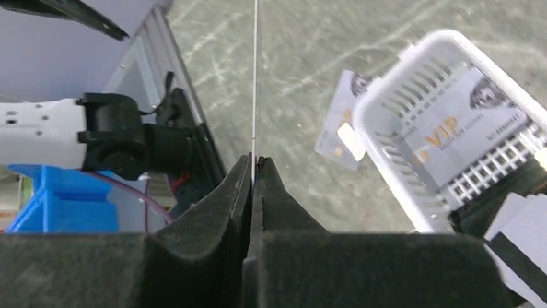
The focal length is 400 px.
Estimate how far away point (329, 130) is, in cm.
39.0
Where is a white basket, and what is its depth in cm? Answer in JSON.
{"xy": [436, 60], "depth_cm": 30.8}
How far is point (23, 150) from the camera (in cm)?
39.7
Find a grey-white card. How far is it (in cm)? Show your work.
Location: (471, 117)
Edge pixels: (435, 100), (480, 156)
Apparent size = √((480 - 435)² + (156 - 100)²) = 72 px
Real size ≈ 5.3 cm
Distance = focal length × real size / apparent size = 400 × 5.3 / 72 = 29.4 cm
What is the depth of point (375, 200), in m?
0.343
